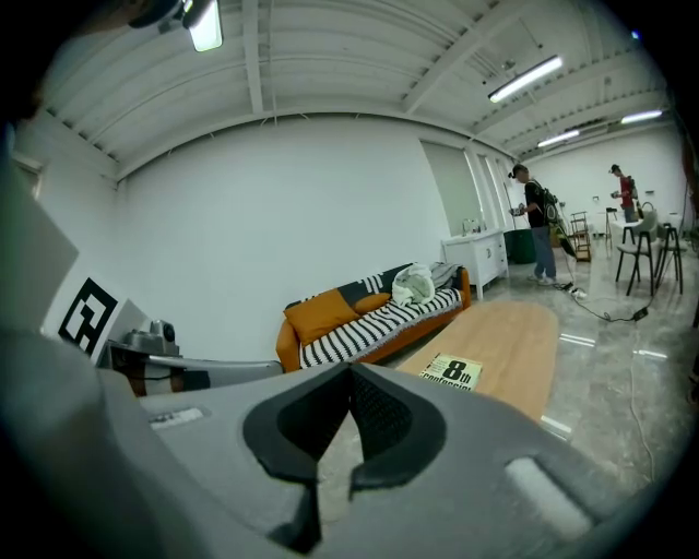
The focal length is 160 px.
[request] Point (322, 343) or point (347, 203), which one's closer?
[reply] Point (322, 343) is closest.
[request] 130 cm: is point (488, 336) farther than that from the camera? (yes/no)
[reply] no
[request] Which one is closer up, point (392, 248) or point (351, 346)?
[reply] That's point (351, 346).
